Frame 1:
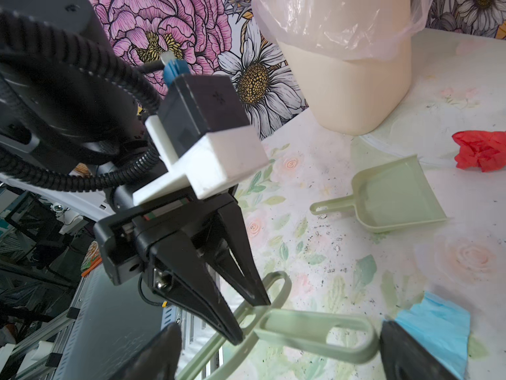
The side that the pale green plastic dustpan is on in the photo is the right.
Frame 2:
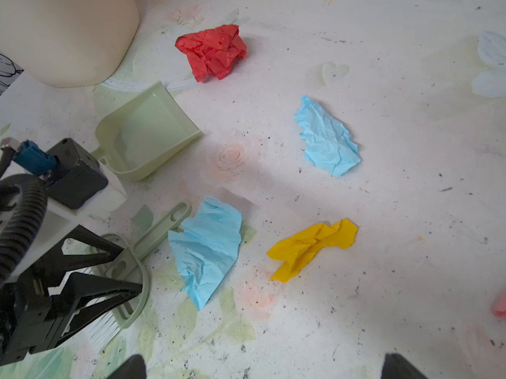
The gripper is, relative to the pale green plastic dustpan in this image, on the right.
